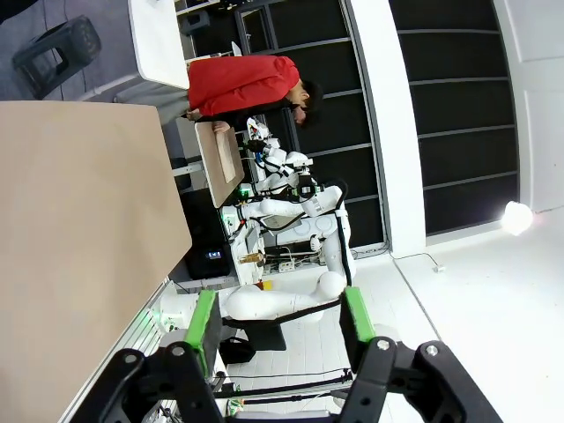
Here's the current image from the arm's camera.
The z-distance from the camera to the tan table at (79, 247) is 62.9 cm.
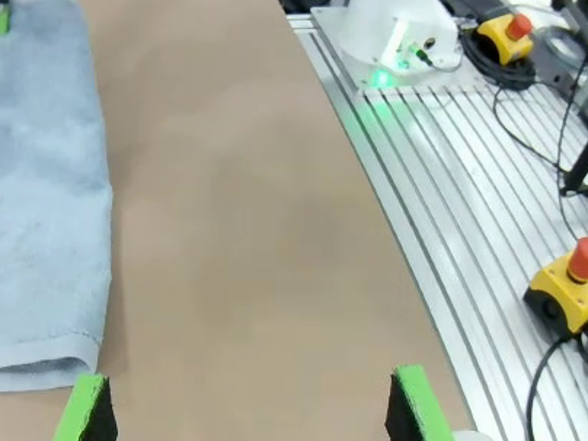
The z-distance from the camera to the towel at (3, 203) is 39.7 cm.
